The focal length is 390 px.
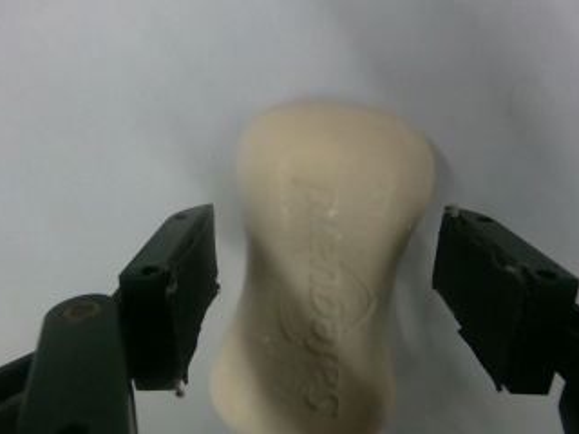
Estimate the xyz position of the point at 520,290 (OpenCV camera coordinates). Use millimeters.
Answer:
(40, 13, 68)

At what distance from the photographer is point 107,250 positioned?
5.20 inches

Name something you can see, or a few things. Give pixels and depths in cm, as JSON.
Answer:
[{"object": "cream soap bar", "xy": [330, 225], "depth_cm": 9.5}]

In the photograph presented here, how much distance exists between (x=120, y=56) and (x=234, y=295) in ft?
0.280

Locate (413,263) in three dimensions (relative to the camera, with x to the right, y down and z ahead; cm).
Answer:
(4.0, 1.5, 12.8)

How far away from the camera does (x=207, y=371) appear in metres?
0.135

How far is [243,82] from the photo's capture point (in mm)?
123

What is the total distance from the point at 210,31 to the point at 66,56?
0.157 feet

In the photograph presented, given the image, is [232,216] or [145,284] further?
[232,216]

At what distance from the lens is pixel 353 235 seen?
95 mm

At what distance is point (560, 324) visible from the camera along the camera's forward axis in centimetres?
6.8

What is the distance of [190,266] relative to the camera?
0.080 metres

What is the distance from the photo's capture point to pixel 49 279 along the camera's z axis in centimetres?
13.4

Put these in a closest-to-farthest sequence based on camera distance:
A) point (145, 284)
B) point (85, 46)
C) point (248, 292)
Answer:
point (145, 284) < point (248, 292) < point (85, 46)

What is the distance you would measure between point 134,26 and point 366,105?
0.077 metres

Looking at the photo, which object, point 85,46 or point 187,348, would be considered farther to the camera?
point 85,46

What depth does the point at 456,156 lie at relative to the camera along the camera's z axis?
123 millimetres

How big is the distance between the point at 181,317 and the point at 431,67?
4.02 inches
